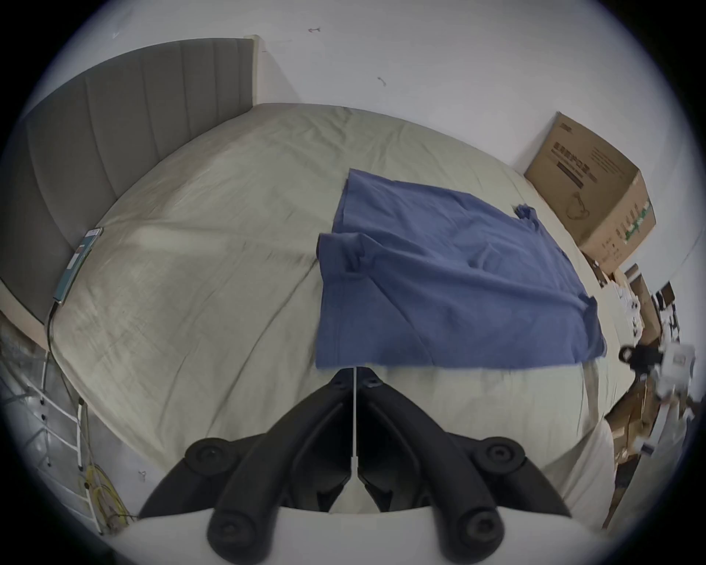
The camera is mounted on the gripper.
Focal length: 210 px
Of the surface at x=516, y=224 and the surface at x=397, y=235, which has the smaller depth?
The surface at x=397, y=235
Say the depth of the surface at x=289, y=416.
2.5 in
How much distance separates the camera from the surface at x=190, y=221?
9.0 in
So how much further back is the surface at x=214, y=157 than the surface at x=196, y=203, then?
3.4 in
Between the surface at x=289, y=416 and the surface at x=196, y=203, what's the distance?
13.1 in
Camera distance of the surface at x=384, y=239?
9.7 in
